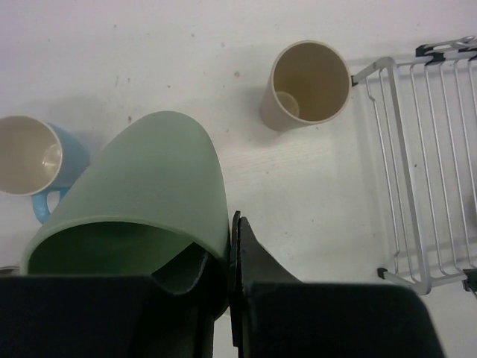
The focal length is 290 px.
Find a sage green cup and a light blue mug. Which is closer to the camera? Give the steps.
Sage green cup: at (150, 198), depth: about 10.1 cm
Light blue mug: at (43, 159), depth: about 37.0 cm
Compare the depths: 10.1 < 37.0
Answer: sage green cup
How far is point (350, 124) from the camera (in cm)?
44.1
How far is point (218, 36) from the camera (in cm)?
41.3
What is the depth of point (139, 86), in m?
0.399
